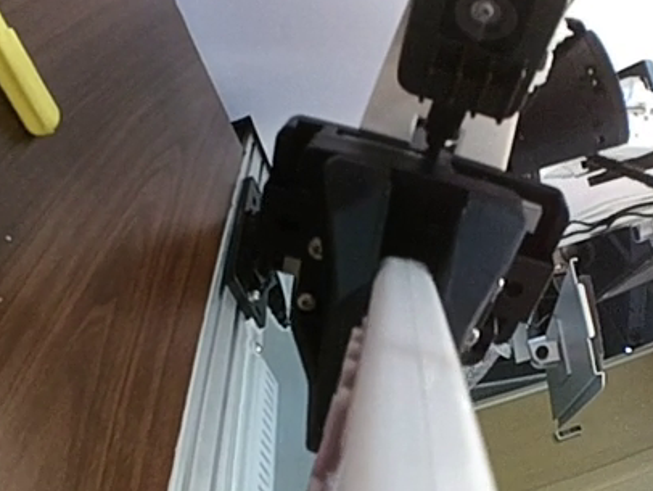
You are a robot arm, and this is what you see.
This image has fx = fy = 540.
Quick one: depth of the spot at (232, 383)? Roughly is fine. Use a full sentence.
Measured from the camera, the spot at (232, 383) is 398 mm away.
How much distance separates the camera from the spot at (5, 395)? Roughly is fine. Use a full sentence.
The spot at (5, 395) lies at roughly 176 mm from the camera.
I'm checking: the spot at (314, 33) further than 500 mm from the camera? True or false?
true
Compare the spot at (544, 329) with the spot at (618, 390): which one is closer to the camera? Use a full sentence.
Looking at the spot at (544, 329) and the spot at (618, 390), what sits nearer the lens is the spot at (544, 329).
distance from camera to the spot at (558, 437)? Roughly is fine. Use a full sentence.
Seen from the camera, the spot at (558, 437) lies at a depth of 2548 mm.
